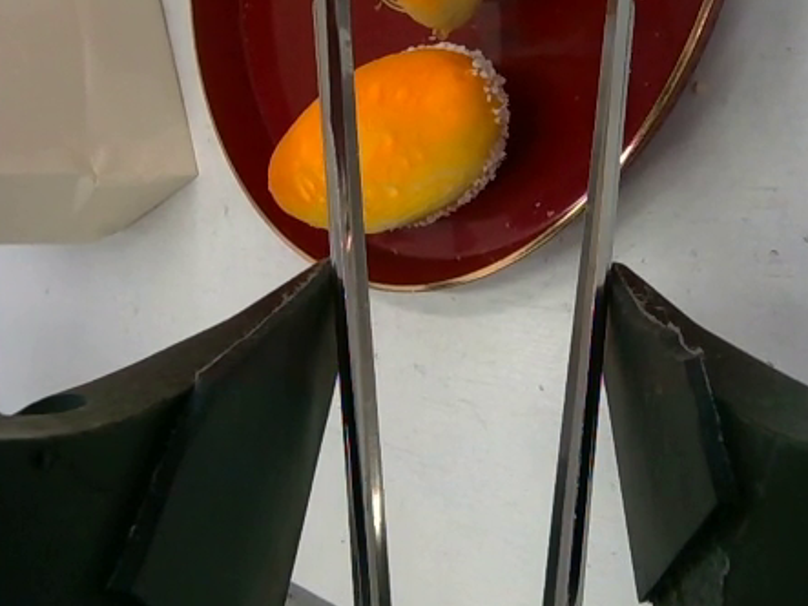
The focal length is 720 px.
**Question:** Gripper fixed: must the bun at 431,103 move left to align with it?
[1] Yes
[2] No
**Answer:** [2] No

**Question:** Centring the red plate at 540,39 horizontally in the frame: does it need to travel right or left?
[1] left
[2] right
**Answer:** [1] left

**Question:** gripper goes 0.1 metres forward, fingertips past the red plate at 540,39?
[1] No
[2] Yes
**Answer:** [1] No

